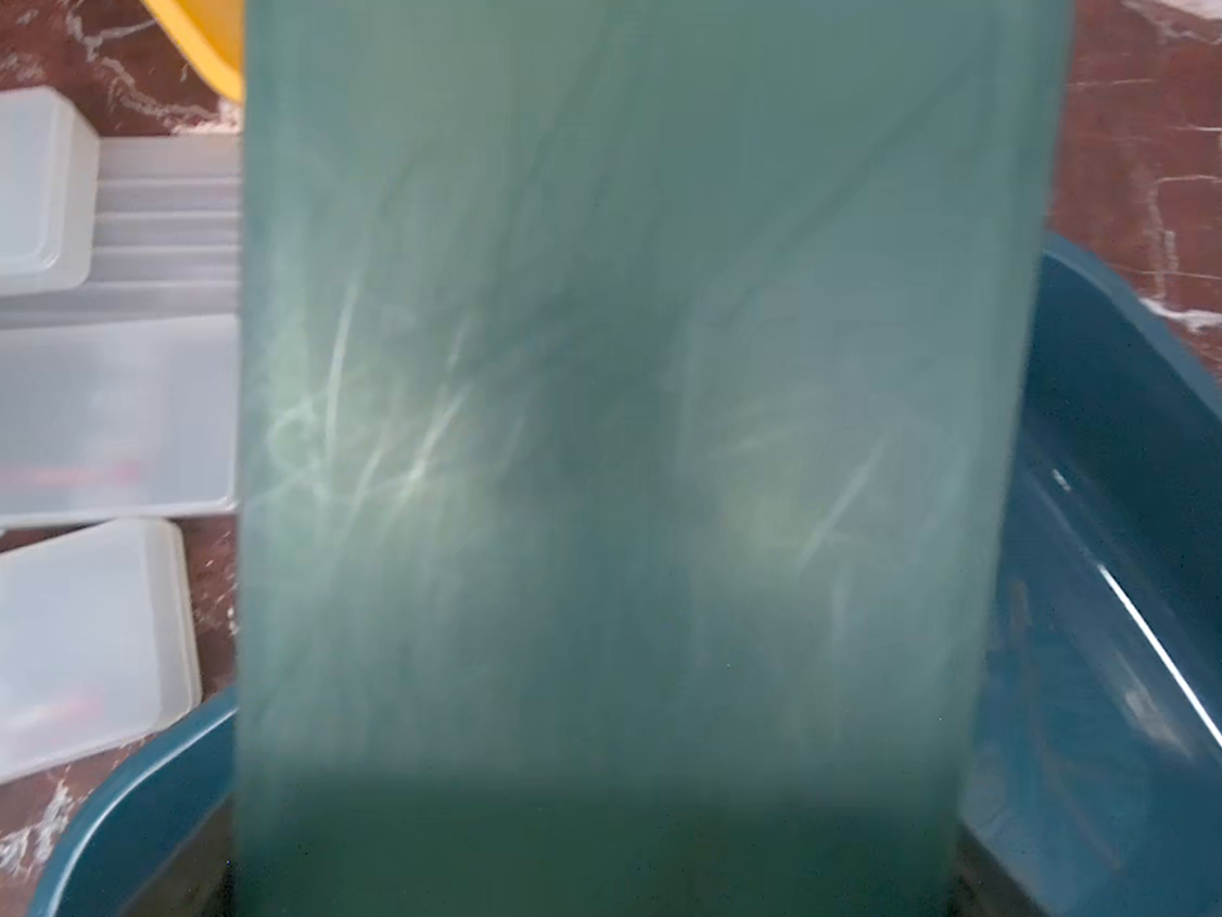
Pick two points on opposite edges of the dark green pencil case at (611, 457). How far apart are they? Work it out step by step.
Physical size ≈ 6.8 cm
Opposite edges: (241, 453), (1008, 463)
Size in the image = √((1008 - 241)² + (463 - 453)²) = 767 px
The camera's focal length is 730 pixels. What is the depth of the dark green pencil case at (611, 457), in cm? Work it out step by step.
Depth = focal length × physical size / size in the image = 730 × 6.8 / 767 = 6.5 cm
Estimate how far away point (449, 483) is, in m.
0.07
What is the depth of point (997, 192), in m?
0.06
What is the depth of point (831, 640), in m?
0.07
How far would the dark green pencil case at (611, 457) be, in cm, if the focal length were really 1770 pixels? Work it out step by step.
Depth = focal length × physical size / size in the image = 1770 × 6.8 / 767 = 15.7 cm
